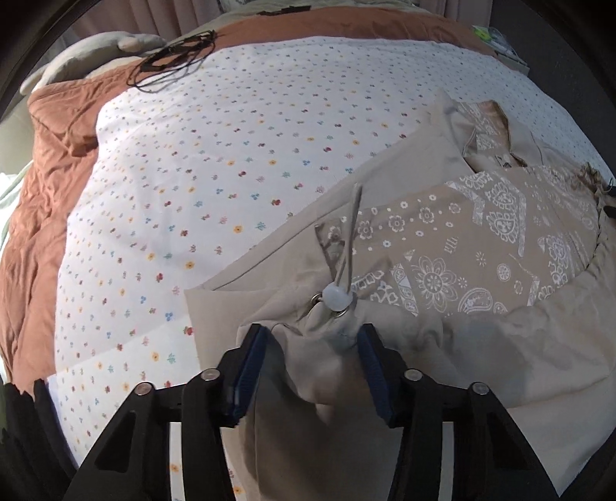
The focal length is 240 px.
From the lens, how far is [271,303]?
0.437 ft

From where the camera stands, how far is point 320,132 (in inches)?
8.39

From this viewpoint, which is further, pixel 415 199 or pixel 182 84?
pixel 182 84

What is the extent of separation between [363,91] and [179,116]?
0.274 meters

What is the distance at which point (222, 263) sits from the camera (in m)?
0.169

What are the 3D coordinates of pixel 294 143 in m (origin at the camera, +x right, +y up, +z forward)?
(-0.015, 0.122, 0.211)

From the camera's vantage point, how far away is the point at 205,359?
5.32 inches

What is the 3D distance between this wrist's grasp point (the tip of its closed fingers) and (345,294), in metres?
0.029

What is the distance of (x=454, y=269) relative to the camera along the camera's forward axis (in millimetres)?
132

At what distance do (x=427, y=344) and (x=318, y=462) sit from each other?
0.089 m

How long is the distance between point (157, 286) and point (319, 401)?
152 millimetres

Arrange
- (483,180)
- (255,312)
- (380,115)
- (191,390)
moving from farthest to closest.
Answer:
(380,115) > (483,180) > (255,312) > (191,390)

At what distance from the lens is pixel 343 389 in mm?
103

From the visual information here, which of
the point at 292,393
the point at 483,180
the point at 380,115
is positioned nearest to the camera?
the point at 292,393

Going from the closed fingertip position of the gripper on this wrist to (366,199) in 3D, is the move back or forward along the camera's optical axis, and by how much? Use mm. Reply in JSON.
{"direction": "forward", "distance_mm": 34}

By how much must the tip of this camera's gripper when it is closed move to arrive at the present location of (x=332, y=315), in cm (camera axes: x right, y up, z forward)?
(1.3, 0.9, -0.4)

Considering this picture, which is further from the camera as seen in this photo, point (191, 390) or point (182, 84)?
point (182, 84)

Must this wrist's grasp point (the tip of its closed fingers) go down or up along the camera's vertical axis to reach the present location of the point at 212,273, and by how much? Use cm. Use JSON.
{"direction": "up", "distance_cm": 3.0}

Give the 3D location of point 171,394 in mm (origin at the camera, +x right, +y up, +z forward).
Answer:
(-50, -46, 65)

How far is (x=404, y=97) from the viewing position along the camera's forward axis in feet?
0.747

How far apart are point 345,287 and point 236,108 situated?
28.9 cm

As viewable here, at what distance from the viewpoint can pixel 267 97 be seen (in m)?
0.260

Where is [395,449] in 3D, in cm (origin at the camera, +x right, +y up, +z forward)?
(4.8, -9.9, 9.5)

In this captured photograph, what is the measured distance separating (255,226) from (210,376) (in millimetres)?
129

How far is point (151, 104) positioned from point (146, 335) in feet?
1.400

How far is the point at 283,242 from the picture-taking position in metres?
0.160
